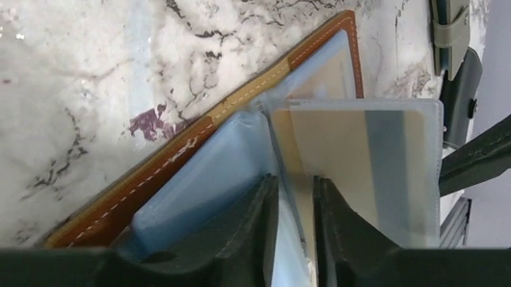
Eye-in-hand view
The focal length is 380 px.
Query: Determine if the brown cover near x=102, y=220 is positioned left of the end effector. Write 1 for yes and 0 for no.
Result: 1
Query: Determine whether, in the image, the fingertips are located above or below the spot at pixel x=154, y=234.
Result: above
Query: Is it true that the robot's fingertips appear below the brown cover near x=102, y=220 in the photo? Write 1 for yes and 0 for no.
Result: 0
